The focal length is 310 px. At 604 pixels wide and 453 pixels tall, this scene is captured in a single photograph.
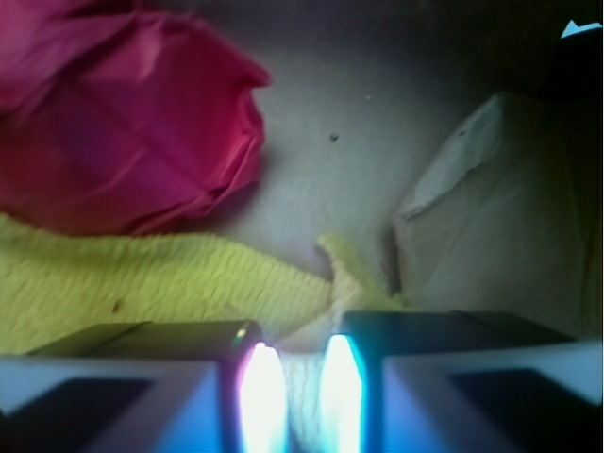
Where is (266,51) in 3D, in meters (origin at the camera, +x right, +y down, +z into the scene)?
(-0.005, -0.046, 0.078)

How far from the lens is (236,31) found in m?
0.07

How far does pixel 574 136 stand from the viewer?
75mm

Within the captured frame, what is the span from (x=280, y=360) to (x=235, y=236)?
0.03m

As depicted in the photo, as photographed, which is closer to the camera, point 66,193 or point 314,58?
point 66,193

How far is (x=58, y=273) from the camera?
0.07m

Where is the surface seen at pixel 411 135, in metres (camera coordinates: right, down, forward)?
(0.033, -0.025, 0.082)

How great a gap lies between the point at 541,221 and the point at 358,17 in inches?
2.75

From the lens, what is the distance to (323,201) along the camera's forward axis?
0.263 feet

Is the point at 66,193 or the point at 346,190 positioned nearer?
the point at 66,193

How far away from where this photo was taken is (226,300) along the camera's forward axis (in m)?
0.07

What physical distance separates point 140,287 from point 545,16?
0.12 m

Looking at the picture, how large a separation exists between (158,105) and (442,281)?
72mm

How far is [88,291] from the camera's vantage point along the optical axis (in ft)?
0.23

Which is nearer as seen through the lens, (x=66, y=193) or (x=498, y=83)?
(x=66, y=193)

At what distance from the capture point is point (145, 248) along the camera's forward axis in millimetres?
70

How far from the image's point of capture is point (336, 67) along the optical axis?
8.0 cm

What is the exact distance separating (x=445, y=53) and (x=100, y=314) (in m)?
0.11

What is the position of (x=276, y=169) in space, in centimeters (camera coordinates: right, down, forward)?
(-0.3, -1.6, 8.0)

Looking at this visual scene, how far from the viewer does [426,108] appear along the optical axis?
82 mm

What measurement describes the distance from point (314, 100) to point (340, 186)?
2.4cm
